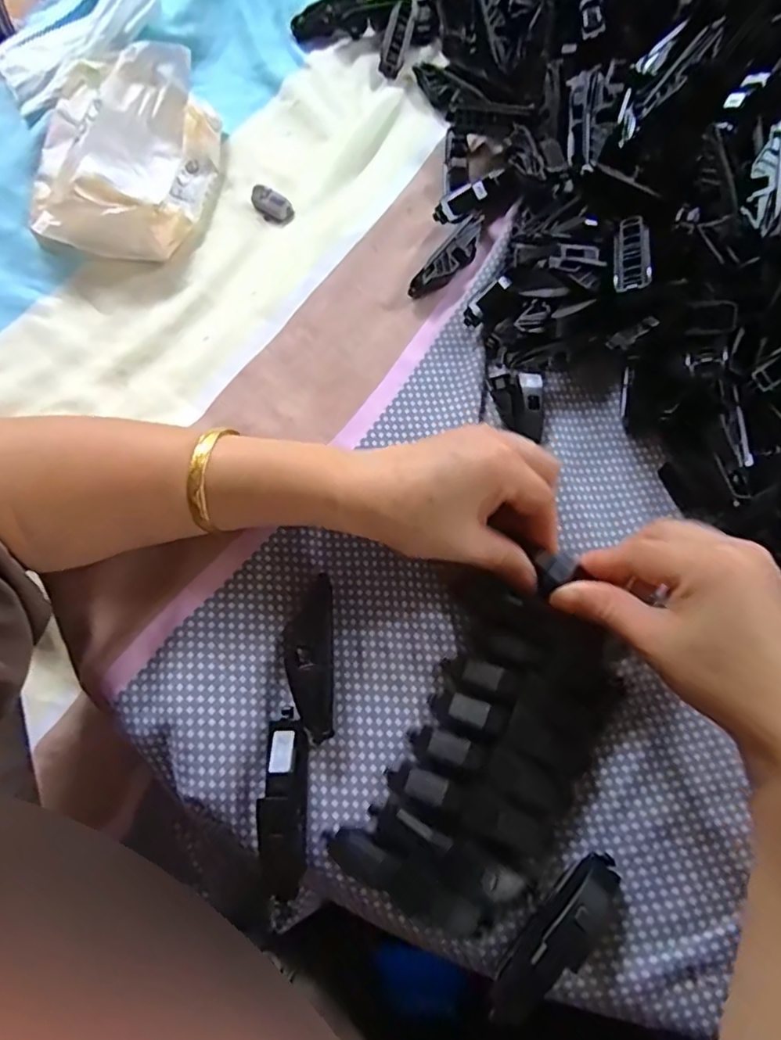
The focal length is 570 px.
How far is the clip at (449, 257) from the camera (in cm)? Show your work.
Edges: (482, 217), (412, 299)
Physical span: about 7.2 cm
Span in the image = sqrt((482 - 412)^2 + (299 - 217)^2) = 108 px
Distance from the camera = focal length * physical span / span in the image = 570 * 7.2 / 108 = 38.0 cm
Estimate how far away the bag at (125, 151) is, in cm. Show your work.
Edges: (135, 42), (134, 260)
Physical span: about 14.7 cm
Span in the image = sqrt((135 - 134)^2 + (260 - 42)^2) = 218 px
Distance from the camera = focal length * physical span / span in the image = 570 * 14.7 / 218 = 38.4 cm
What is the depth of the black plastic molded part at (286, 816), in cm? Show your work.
Edges: (285, 710), (281, 903)
Physical span: about 8.9 cm
Span in the image = sqrt((285 - 281)^2 + (903 - 710)^2) = 193 px
Distance from the camera = focal length * physical span / span in the image = 570 * 8.9 / 193 = 26.3 cm
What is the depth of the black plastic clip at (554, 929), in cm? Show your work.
Edges: (615, 864), (492, 1021)
Physical span: about 8.6 cm
Span in the image = sqrt((615 - 492)^2 + (1021 - 864)^2) = 199 px
Distance from the camera = focal length * physical span / span in the image = 570 * 8.6 / 199 = 24.6 cm
